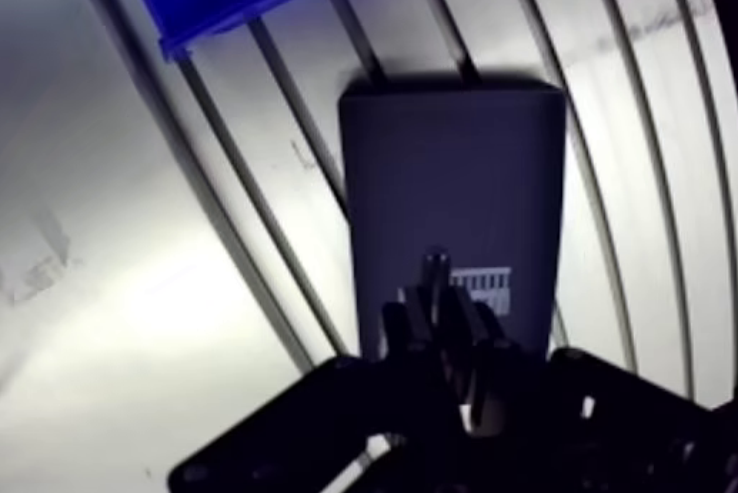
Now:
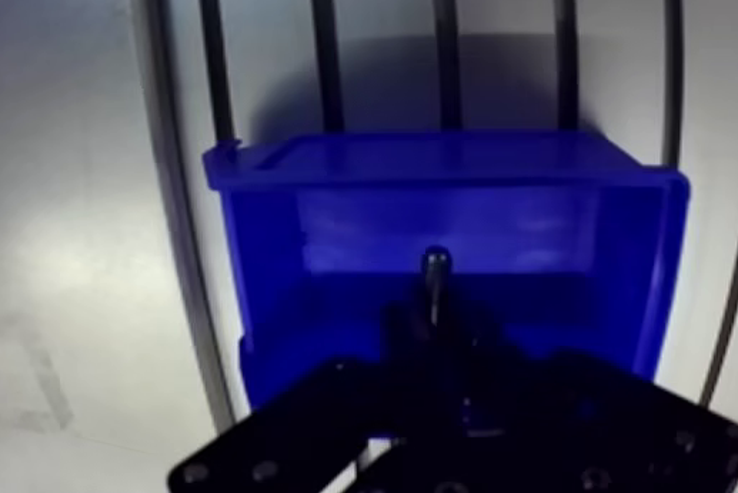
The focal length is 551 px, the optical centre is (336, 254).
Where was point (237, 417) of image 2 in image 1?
[201, 159]
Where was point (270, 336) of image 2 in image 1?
[177, 15]
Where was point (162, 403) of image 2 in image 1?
[132, 169]
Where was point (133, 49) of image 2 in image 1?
out of view
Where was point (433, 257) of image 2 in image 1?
moved
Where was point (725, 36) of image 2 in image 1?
out of view
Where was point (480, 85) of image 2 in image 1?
out of view
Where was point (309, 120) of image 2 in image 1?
out of view
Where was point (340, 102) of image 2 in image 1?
out of view
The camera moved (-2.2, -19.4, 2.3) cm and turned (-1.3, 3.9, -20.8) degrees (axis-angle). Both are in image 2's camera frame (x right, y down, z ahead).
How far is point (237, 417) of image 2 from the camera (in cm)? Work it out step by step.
Same point in image 1: (201, 159)
Lens distortion: too large to triangulate
Depth ≈ 30.7 cm
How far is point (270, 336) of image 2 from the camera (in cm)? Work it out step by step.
Same point in image 1: (177, 15)
Lens distortion: too large to triangulate
Depth ≈ 23.4 cm
